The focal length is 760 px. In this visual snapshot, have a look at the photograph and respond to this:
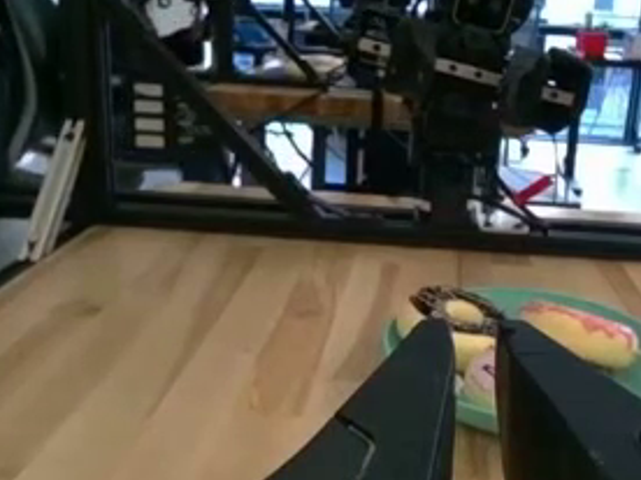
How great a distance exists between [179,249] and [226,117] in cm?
13.5

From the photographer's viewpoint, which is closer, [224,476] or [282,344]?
[224,476]

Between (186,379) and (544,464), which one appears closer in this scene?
(544,464)

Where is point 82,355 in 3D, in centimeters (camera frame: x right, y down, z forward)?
(-15.7, 7.8, 52.8)

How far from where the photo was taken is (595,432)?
2.72 inches

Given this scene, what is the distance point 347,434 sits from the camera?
0.07 m

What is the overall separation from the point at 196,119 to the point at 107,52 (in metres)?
0.10

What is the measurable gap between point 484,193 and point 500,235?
0.150 feet

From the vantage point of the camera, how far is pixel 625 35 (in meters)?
3.76

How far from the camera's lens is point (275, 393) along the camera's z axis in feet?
1.59

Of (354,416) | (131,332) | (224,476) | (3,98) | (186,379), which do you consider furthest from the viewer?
(3,98)

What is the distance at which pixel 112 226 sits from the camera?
79.9 cm

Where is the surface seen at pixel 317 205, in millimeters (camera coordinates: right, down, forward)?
(-1, -36, 782)

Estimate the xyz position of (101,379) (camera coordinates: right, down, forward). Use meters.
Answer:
(-0.137, 0.088, 0.500)

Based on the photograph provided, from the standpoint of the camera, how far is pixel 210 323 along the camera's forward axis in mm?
582

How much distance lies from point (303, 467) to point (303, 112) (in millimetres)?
1736

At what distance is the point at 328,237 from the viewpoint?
772 millimetres

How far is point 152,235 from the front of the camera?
30.37 inches

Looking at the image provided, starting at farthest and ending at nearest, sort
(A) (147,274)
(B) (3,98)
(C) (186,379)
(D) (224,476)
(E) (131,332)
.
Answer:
(B) (3,98)
(A) (147,274)
(E) (131,332)
(C) (186,379)
(D) (224,476)

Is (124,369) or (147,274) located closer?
(124,369)

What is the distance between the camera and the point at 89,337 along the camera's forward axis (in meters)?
0.56

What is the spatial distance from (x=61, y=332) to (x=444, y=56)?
344 mm

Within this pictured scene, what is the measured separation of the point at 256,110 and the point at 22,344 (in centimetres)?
132.8
